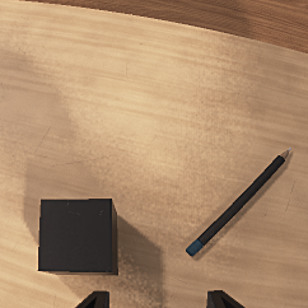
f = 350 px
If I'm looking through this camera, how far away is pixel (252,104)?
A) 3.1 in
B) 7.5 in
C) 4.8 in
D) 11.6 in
D
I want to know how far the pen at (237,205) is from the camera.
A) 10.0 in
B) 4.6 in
A
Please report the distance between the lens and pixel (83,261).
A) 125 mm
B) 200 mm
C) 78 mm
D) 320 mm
B
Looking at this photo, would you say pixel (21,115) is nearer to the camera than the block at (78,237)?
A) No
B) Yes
A
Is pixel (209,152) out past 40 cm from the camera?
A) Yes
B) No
B
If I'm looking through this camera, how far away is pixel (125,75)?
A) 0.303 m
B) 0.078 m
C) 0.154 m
A
